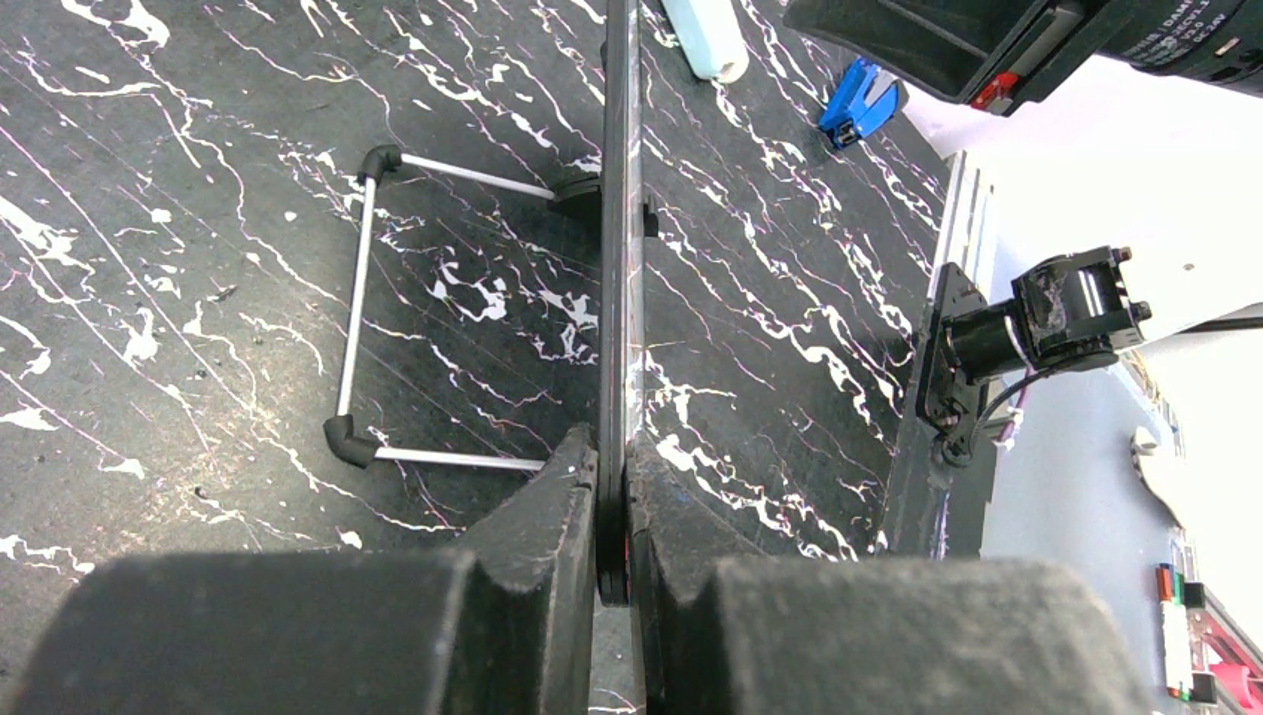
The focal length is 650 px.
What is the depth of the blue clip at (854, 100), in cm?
61.6
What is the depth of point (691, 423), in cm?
39.0
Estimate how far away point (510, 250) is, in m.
0.351
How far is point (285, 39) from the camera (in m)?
0.310
